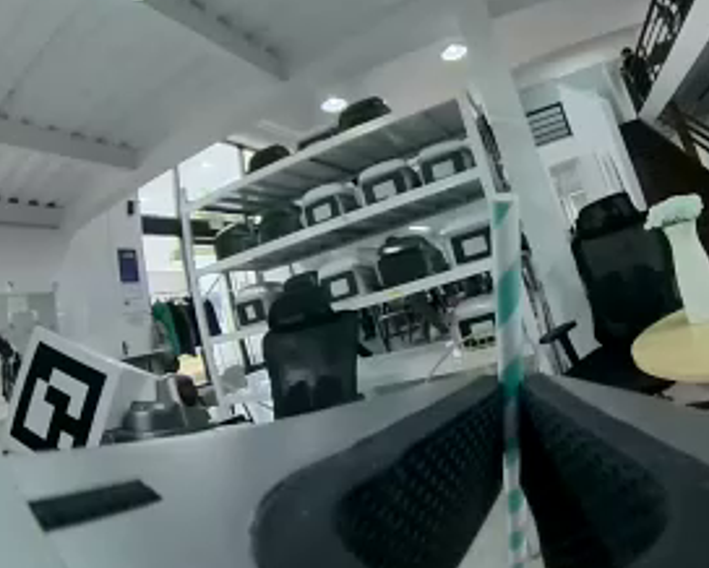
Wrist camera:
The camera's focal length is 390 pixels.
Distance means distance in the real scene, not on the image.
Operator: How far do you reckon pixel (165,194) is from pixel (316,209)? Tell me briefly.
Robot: They're about 13.9 feet apart.
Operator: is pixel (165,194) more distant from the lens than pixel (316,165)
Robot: yes
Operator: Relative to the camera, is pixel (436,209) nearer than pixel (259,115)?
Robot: yes
